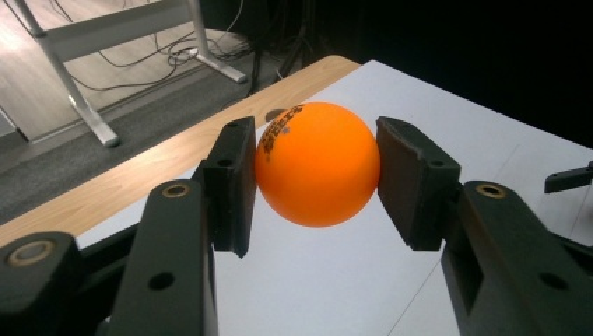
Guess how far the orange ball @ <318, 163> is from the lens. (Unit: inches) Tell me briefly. The distance between the lens and the orange ball @ <318, 163> is 3.9 inches.
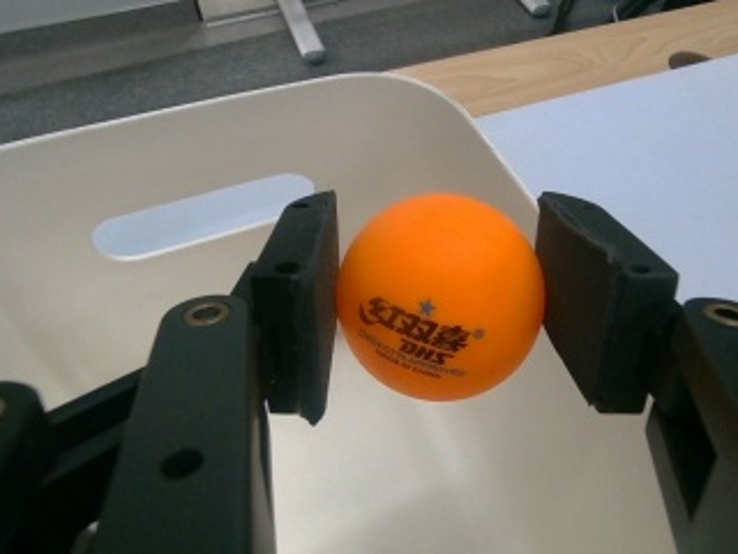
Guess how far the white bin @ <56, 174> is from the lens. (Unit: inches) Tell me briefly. The distance between the lens and the white bin @ <56, 174> is 6.4 inches.
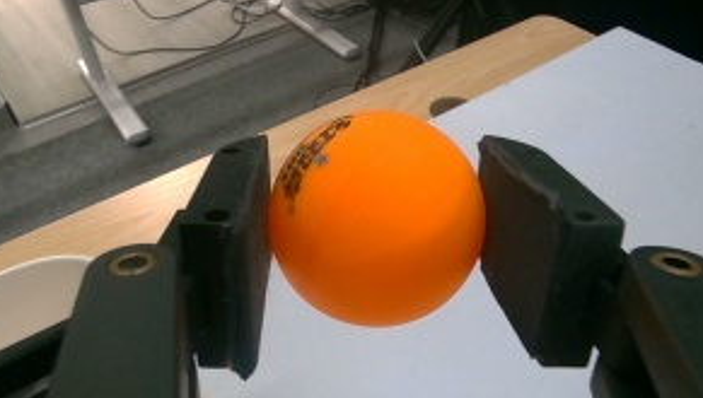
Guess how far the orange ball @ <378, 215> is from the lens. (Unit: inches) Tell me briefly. The distance between the lens and the orange ball @ <378, 215> is 3.9 inches.
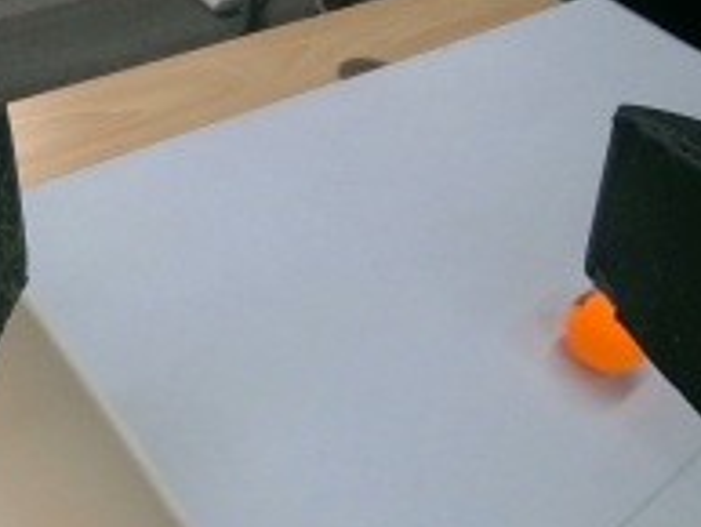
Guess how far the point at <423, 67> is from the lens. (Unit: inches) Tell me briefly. The distance between the lens and the point at <423, 67> is 22.4 inches.
